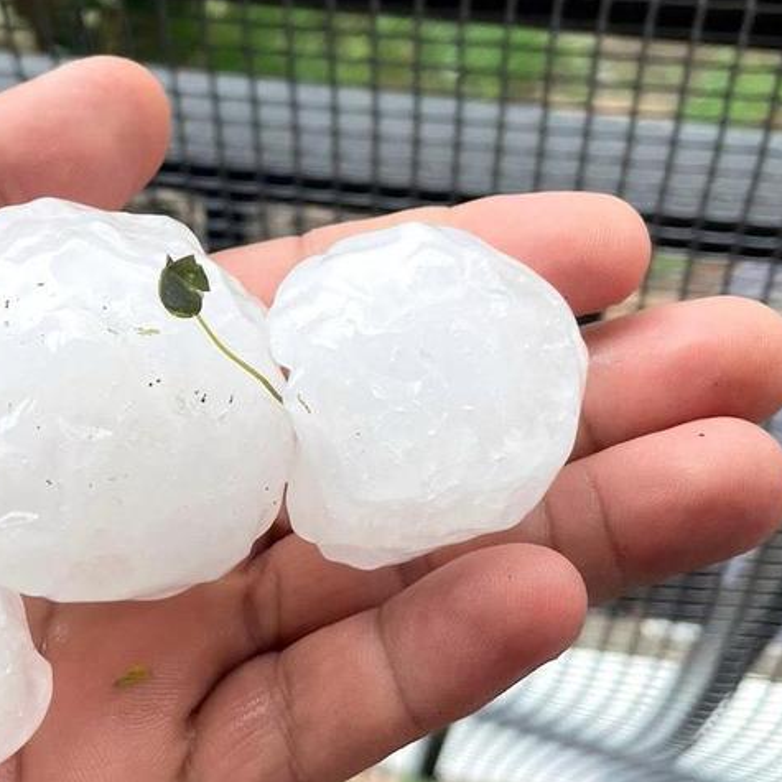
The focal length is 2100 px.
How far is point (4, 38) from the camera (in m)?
0.413
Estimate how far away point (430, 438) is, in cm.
28.7
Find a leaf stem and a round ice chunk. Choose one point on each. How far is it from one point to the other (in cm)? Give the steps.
Leaf stem: at (237, 359), depth ≈ 29.1 cm
Round ice chunk: at (86, 407), depth ≈ 28.4 cm
Difference in the image plane ≈ 2.2 cm
Depth difference = 29.1 - 28.4 = 0.7 cm
Distance = sqrt(difference in the image plane^2 + depth difference^2) = sqrt(2.2^2 + 0.7^2) = 2.3 cm
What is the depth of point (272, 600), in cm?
32.0
